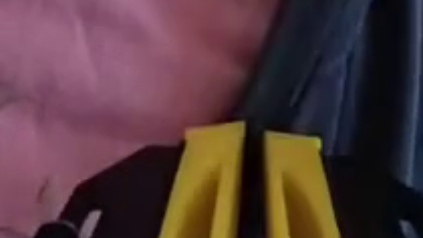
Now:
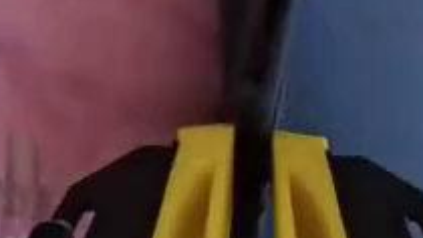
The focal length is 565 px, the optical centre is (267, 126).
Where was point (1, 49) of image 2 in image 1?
[26, 98]
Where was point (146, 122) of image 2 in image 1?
hidden
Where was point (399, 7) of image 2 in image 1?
out of view
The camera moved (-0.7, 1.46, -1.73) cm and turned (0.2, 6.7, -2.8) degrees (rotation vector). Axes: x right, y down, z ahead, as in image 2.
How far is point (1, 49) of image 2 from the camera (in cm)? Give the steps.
In image 1: (26, 98)
Lens distortion: too large to triangulate
Depth ~ 19.4 cm
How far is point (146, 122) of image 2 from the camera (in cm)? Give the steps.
In image 1: hidden, so can't triangulate
Depth ~ 22.0 cm
